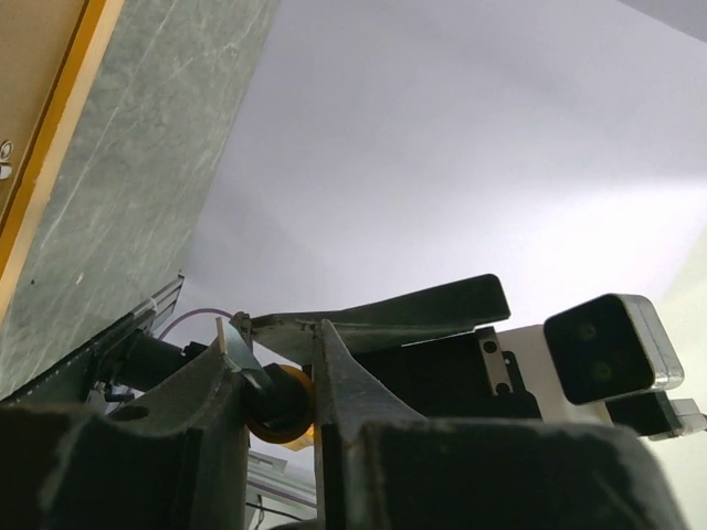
Relative to the spot at column 379, row 410, the spot at column 16, row 398 is further back by 220 mm.
Relative to the camera, the spot at column 217, row 80 sits at a depth of 512 mm.
Between the spot at column 684, row 130 and the spot at column 635, row 395, the more distant from the lens is the spot at column 684, row 130.
For the spot at column 515, row 413 versus the spot at column 359, row 44, the deeper object is the spot at column 359, row 44.
A straight line from the spot at column 635, row 395 to the spot at column 217, row 80 would be 480 mm long.
Between the spot at column 359, row 44 and the spot at column 515, row 413, the distance is 728 mm.
Measured in 3D, the distance from the spot at column 684, row 130 to the spot at column 16, row 398 is 1053 mm.
